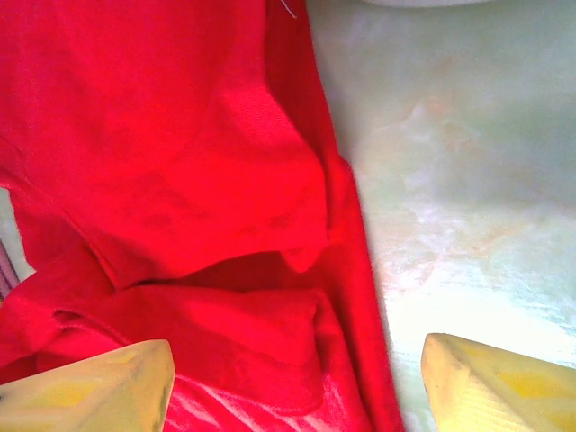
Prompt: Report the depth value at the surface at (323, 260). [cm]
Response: The estimated depth of the surface at (323, 260) from the camera is 14.6 cm.

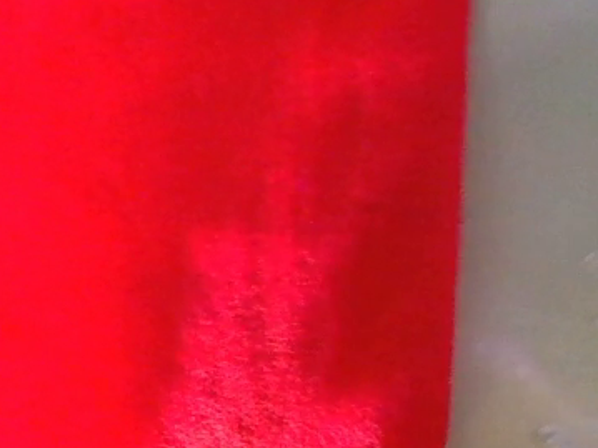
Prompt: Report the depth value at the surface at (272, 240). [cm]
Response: The estimated depth of the surface at (272, 240) from the camera is 8.6 cm.

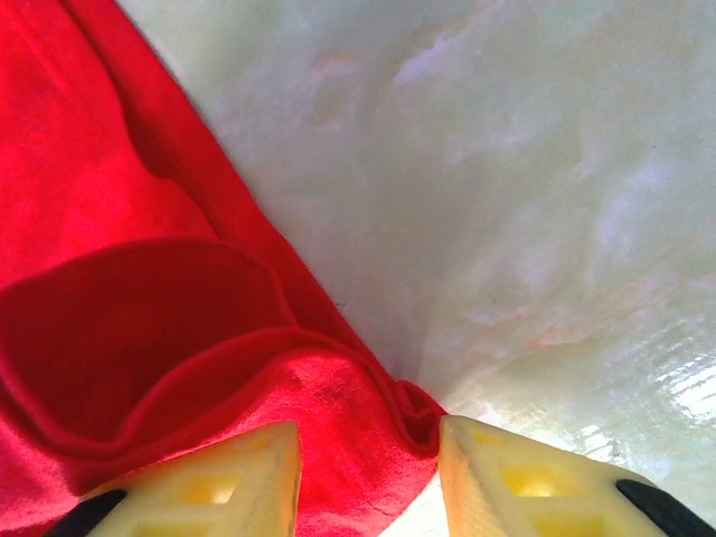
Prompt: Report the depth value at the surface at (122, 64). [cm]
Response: The estimated depth of the surface at (122, 64) from the camera is 11.9 cm.

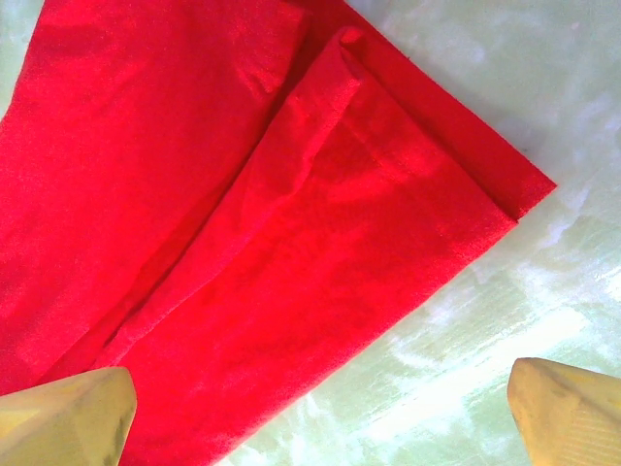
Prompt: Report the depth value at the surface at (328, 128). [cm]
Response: The estimated depth of the surface at (328, 128) from the camera is 14.1 cm.

